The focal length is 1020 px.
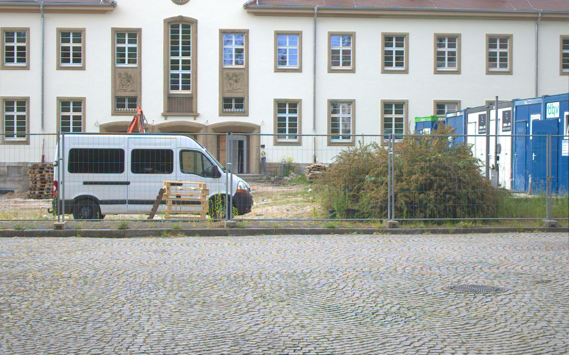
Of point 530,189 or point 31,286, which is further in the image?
point 530,189

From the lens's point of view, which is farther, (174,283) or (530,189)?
(530,189)

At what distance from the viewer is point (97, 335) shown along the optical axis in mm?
8577

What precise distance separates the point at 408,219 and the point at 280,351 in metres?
14.7

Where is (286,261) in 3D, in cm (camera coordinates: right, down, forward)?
(5, 124, 1443)

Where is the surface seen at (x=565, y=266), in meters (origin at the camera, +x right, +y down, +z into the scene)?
(3.91, 1.28, 14.01)

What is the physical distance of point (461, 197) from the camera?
22662mm

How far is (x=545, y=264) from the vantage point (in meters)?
14.3

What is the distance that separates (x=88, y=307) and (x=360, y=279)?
373cm

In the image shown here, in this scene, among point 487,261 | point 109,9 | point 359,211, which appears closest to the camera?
point 487,261

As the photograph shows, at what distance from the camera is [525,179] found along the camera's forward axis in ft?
97.7

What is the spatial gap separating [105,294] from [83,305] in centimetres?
72

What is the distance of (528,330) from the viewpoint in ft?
29.5

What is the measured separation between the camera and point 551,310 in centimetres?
1017

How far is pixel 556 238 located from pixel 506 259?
14.9 ft

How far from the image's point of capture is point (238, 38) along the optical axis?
2190 inches

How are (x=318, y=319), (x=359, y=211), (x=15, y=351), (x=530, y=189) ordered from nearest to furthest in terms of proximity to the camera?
(x=15, y=351) < (x=318, y=319) < (x=359, y=211) < (x=530, y=189)

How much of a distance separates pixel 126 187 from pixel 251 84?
1150 inches

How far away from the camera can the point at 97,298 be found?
10.8 meters

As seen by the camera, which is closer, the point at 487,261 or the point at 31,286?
the point at 31,286

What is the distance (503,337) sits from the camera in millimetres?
8609

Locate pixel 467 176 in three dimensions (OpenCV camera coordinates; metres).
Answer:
(4.19, 0.07, 22.96)

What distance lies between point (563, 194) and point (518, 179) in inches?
251
